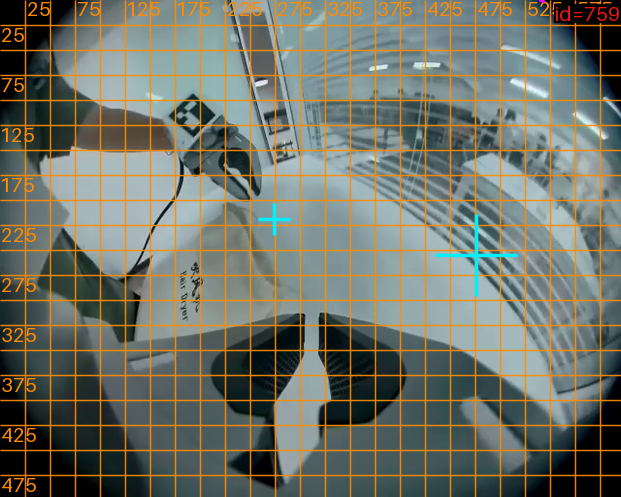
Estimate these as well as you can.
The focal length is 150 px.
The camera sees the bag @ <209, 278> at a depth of 23.5 cm.
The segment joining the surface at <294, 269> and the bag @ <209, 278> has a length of 16.3 cm.
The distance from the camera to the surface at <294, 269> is 23.4 cm.
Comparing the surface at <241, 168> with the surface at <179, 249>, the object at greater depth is the surface at <179, 249>.
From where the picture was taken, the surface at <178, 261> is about 26.8 cm away.
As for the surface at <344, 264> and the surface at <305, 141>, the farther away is the surface at <305, 141>.
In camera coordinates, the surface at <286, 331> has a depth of 8.4 cm.
